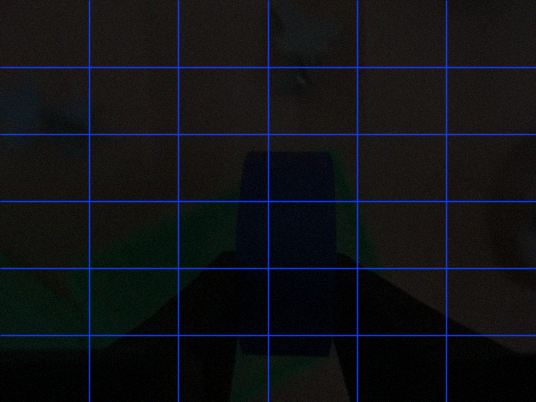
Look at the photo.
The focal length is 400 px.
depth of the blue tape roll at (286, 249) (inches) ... 3.7
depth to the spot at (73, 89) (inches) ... 8.9
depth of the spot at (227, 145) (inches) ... 9.9
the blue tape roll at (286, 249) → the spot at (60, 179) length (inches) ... 7.5
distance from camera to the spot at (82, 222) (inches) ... 9.4
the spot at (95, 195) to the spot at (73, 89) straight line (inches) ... 2.5
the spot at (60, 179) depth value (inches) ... 9.1
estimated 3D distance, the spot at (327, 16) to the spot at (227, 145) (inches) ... 4.1
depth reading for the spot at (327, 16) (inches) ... 9.9
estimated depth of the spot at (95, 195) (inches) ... 9.3
